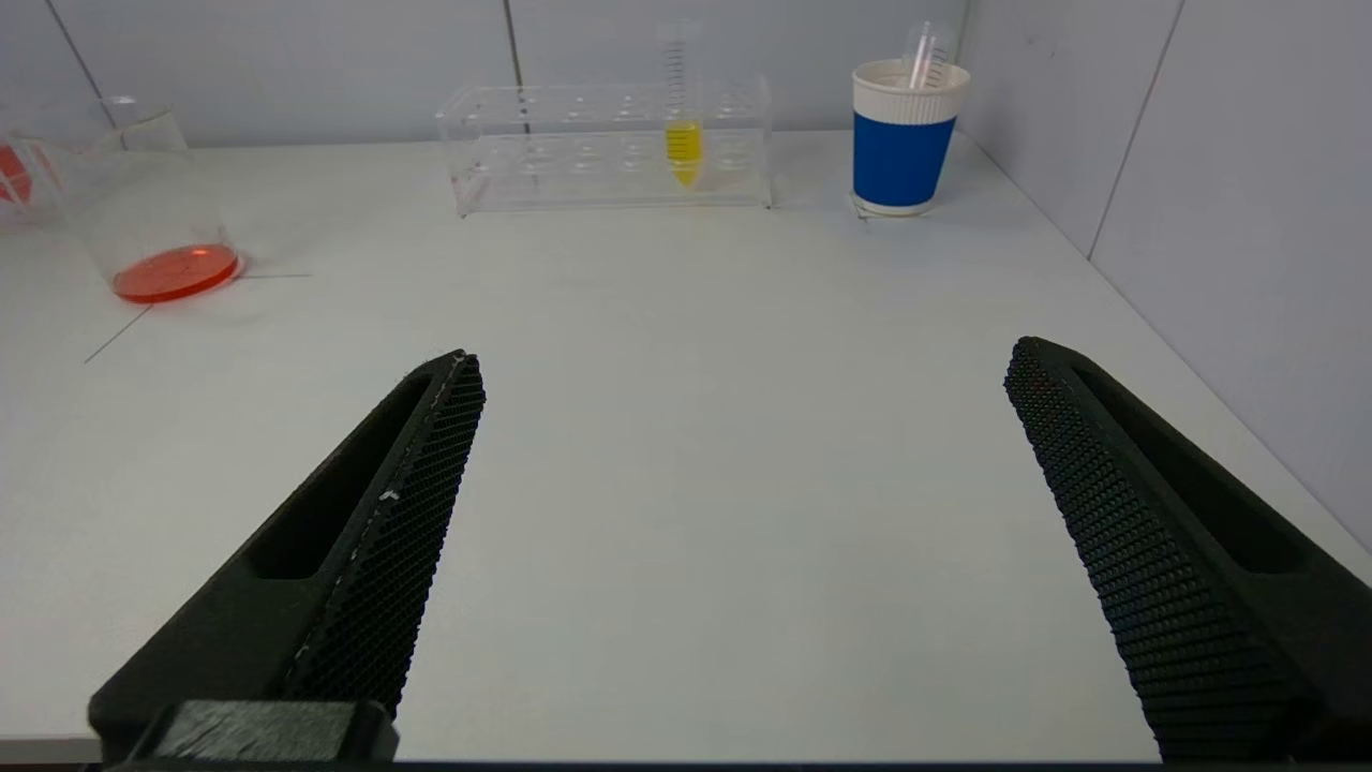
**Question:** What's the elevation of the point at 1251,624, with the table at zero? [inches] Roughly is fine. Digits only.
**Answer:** 6

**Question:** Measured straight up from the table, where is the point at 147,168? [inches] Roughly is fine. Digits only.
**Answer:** 3

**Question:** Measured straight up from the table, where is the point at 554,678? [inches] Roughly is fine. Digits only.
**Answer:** 0

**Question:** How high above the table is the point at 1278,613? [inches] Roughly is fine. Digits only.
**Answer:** 6

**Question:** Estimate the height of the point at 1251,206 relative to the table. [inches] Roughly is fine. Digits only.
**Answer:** 3

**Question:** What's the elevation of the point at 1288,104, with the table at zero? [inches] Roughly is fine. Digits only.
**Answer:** 5

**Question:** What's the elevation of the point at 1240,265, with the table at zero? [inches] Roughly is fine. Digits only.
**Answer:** 2

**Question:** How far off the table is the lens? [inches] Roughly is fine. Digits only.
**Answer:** 8

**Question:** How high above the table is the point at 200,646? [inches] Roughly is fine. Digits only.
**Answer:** 6

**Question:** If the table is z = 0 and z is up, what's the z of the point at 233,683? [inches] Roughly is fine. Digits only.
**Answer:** 6

